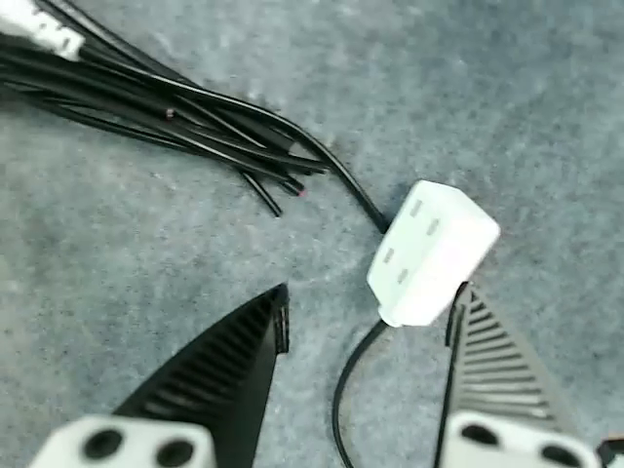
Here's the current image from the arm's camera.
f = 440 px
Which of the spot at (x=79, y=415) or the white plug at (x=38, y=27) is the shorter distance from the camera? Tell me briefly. The white plug at (x=38, y=27), by the look of it.
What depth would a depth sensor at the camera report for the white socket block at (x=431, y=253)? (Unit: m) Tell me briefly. Depth: 0.141 m.
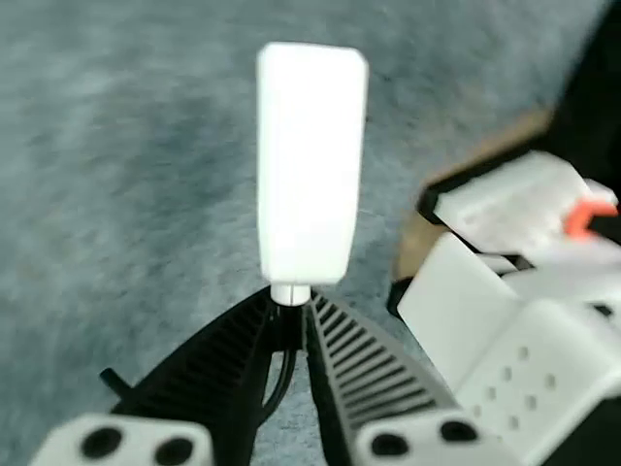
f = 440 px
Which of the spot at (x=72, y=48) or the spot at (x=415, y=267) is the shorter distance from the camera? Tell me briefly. The spot at (x=72, y=48), by the look of it.
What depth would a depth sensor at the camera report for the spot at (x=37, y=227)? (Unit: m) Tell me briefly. Depth: 0.148 m.
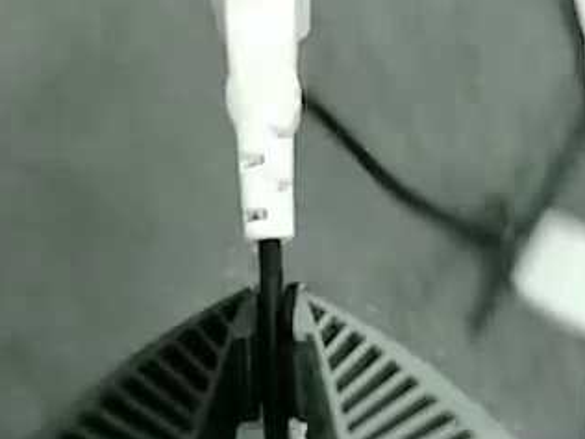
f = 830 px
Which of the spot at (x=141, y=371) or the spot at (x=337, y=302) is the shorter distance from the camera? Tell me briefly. The spot at (x=141, y=371), by the look of it.
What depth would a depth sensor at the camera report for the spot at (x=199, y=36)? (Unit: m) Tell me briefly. Depth: 0.367 m.
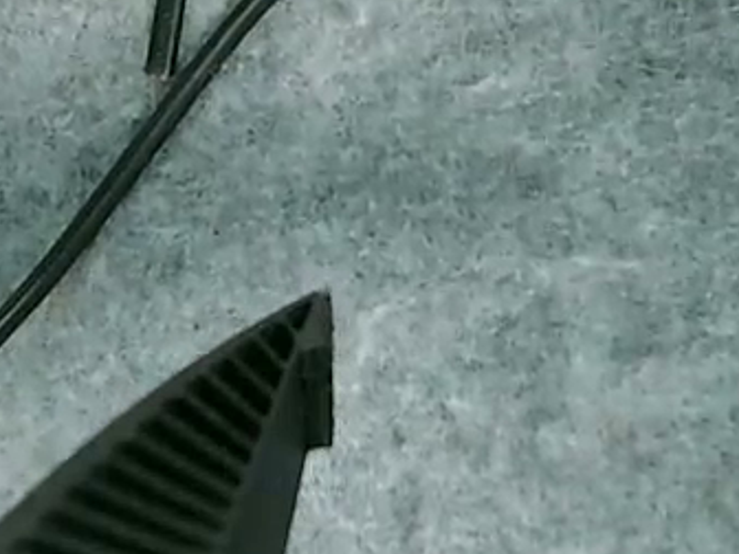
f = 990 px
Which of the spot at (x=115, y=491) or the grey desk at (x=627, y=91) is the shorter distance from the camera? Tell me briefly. The spot at (x=115, y=491), by the look of it.
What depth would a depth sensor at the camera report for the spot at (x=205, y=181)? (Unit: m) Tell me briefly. Depth: 0.186 m.
